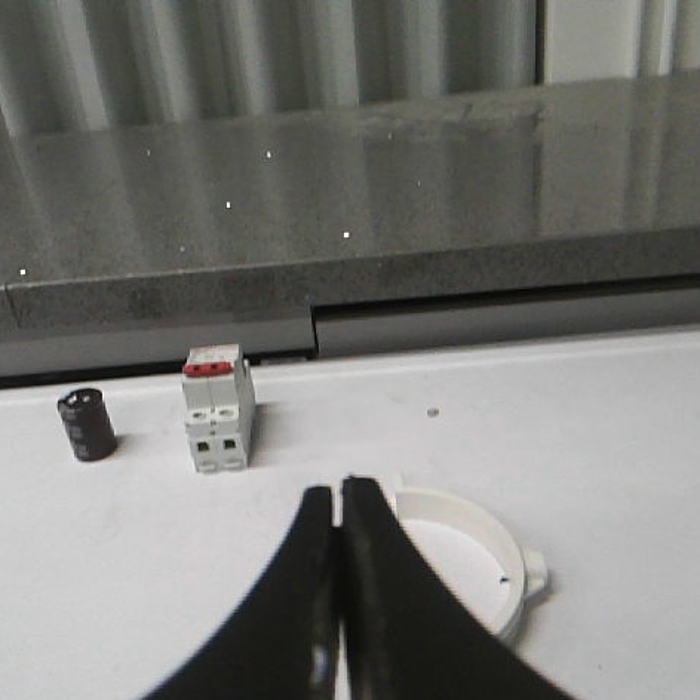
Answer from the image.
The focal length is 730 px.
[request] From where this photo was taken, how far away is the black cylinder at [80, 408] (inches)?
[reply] 19.6 inches
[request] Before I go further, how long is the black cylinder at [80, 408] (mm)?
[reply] 51 millimetres
